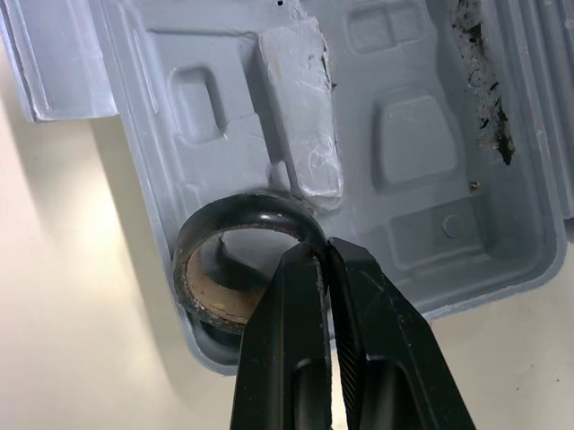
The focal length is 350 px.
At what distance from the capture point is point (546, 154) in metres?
0.106

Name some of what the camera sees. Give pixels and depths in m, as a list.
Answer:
- tape roll [224,215]: 0.082 m
- raised moulded block [301,116]: 0.108 m

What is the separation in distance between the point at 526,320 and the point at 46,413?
178 millimetres

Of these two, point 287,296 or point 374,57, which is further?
point 374,57

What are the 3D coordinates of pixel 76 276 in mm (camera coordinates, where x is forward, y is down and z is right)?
(121, 20, -74)

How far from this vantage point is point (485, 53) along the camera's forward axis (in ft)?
0.368

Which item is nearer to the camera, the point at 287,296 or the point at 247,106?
the point at 287,296

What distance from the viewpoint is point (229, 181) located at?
11.3cm

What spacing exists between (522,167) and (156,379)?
143 mm

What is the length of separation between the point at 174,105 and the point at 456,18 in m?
0.095

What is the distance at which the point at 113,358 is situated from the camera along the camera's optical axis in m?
0.124

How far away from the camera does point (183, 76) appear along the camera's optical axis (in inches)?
4.45

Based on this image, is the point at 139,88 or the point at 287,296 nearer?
the point at 287,296

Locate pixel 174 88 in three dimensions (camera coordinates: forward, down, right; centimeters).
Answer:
(11.3, -4.2, -3.7)

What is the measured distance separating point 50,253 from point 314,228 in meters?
0.095

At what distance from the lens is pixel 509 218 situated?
0.376 ft

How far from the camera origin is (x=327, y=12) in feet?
0.382

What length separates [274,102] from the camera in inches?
4.26
